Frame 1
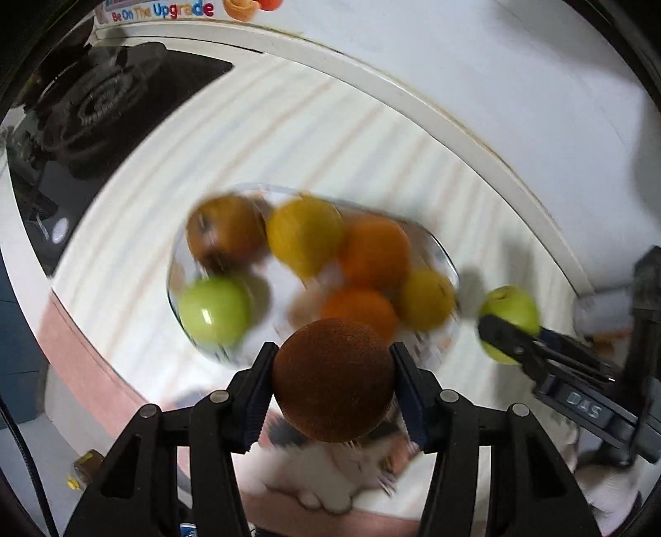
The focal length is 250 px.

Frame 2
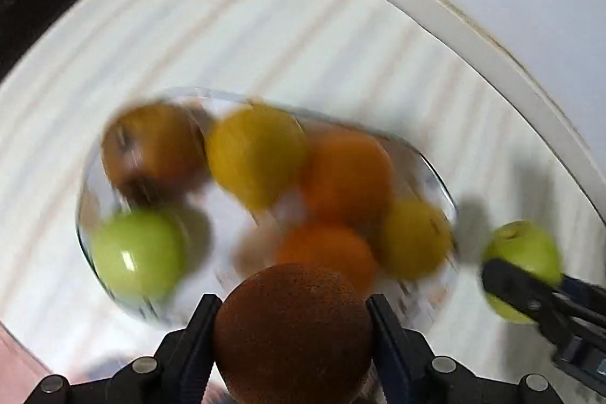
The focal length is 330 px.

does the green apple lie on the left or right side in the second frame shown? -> Left.
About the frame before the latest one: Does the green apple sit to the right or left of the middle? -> Left.
